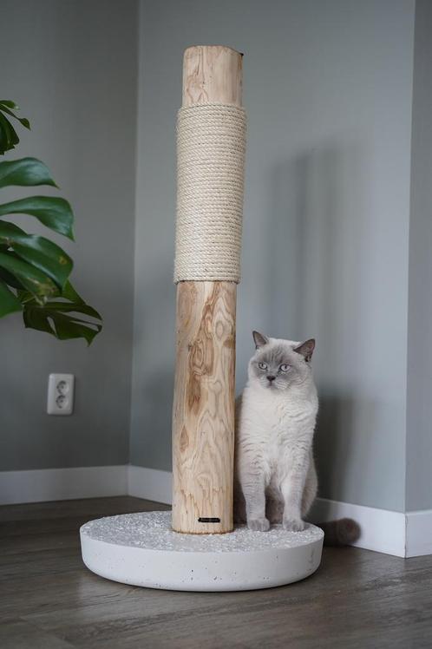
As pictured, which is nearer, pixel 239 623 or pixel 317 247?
pixel 239 623

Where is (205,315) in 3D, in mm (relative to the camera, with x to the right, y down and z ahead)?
(-25, -21, 1764)

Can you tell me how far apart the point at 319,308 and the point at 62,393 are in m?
0.98

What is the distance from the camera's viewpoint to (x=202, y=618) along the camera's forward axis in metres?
1.36

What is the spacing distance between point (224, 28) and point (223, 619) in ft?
6.26

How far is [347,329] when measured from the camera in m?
2.08

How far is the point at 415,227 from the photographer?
6.38ft

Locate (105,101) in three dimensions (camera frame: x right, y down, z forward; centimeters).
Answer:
(-40, -80, 280)

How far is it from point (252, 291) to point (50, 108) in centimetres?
96

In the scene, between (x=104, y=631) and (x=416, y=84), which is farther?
(x=416, y=84)

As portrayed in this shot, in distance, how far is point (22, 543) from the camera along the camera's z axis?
6.36 ft

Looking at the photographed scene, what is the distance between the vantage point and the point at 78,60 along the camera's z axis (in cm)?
273

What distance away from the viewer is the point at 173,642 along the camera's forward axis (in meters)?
1.23

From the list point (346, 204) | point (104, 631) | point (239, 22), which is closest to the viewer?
point (104, 631)

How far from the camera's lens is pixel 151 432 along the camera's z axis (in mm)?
2721

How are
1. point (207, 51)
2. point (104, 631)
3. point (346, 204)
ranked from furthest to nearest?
point (346, 204), point (207, 51), point (104, 631)

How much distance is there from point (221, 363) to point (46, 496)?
3.60ft

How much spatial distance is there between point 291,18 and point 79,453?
156cm

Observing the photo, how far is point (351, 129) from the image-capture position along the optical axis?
6.91 ft

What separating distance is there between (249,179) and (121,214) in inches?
23.8

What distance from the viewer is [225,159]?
178 cm

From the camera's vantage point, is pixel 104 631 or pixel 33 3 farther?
pixel 33 3

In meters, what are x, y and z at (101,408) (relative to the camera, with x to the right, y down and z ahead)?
(-0.40, 0.30, 2.74)
